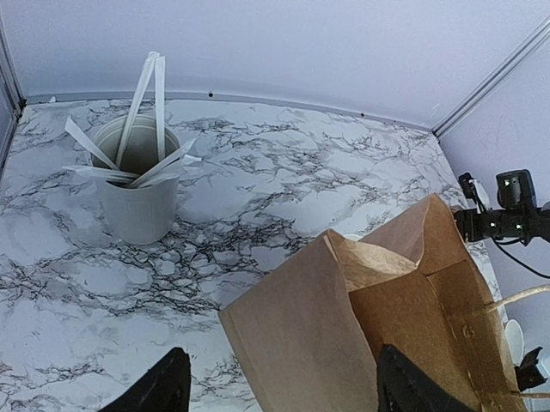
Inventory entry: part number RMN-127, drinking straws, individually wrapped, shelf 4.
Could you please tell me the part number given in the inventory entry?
RMN-127
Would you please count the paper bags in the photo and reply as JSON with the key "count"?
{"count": 1}
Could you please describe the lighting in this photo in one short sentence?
The lighting is rather dim, with a cool, bluish tint.
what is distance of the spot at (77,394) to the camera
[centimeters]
26.0 centimetres
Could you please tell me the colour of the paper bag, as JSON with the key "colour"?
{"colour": "brown"}
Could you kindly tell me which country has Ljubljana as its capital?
Slovenia
